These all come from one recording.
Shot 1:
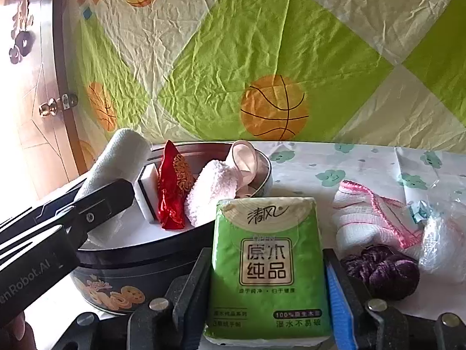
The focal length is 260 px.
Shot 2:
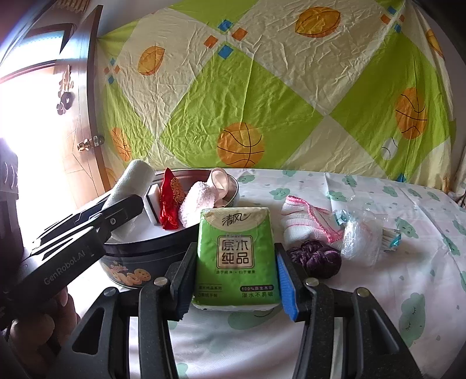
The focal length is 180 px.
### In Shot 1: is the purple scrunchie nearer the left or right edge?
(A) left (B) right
B

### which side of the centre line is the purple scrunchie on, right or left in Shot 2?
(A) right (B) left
A

